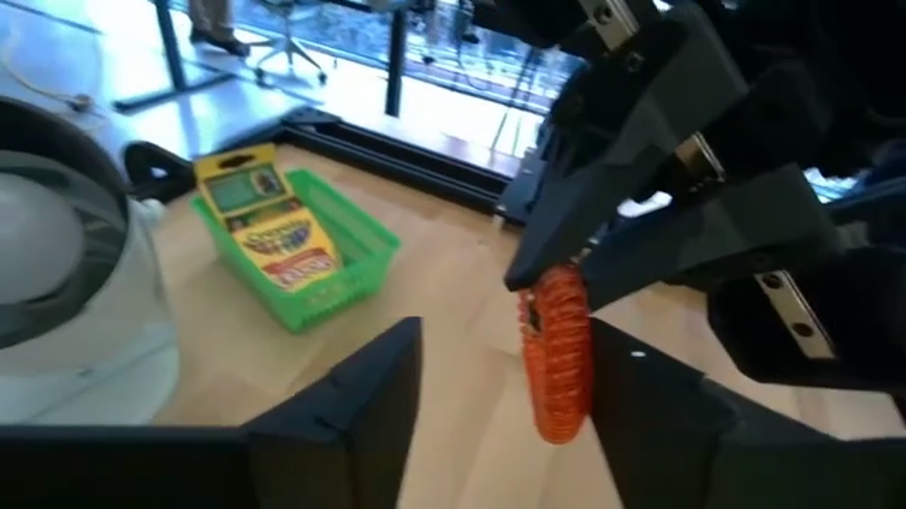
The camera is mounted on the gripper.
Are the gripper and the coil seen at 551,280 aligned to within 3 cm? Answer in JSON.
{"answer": true}

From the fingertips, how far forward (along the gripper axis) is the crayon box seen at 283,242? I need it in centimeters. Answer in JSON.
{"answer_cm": 27.5}

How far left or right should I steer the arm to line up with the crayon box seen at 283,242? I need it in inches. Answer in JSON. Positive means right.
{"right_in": -6.3}

